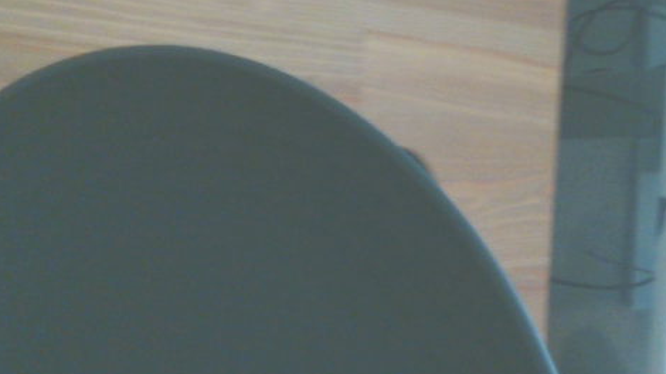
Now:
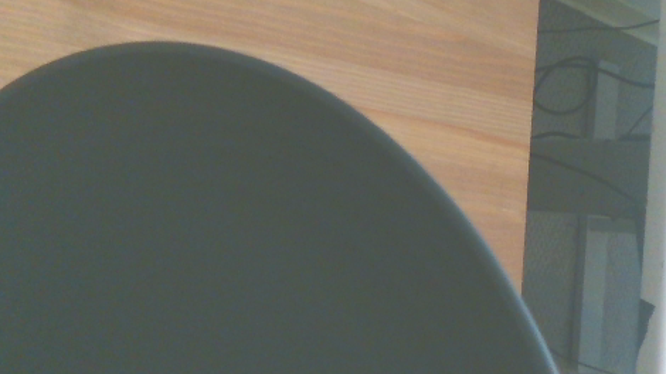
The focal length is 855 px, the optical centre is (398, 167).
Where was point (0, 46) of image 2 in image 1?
[187, 6]
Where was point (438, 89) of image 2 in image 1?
[487, 24]
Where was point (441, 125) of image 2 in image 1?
[490, 52]
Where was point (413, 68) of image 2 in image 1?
[466, 8]
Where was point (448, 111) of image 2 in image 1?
[495, 41]
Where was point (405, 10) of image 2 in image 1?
out of view
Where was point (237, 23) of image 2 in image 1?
out of view
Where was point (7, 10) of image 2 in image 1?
out of view
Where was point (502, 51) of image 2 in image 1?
out of view
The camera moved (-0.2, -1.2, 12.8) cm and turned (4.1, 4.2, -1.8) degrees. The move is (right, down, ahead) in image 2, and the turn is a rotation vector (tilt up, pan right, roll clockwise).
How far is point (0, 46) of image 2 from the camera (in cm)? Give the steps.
In image 1: (187, 6)
Lens distortion: small
Corrected for the turn = (187, 6) rotated by (-4.1, -4.2, 1.8) degrees = (126, 58)
Shift in x = 126 - 0 = 126 px
Pixels from centre = 126 - 398 = -272 px
Depth = (focal length * move right - pixels from centre * move ahead) / shift = (855 * (-0.2) - (-272) * 12.8) / 126 = (-171 - (-3481.6)) / 126 = 3310.6 / 126 = 26.3 cm
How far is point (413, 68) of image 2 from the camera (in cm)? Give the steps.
In image 1: (466, 8)
Lens distortion: small
Corrected for the turn = (466, 8) rotated by (-4.1, -4.2, 1.8) degrees = (407, 72)
Shift in x = 407 - 413 = -6 px, too small to triangulate
Estimated depth: about 41.3 cm
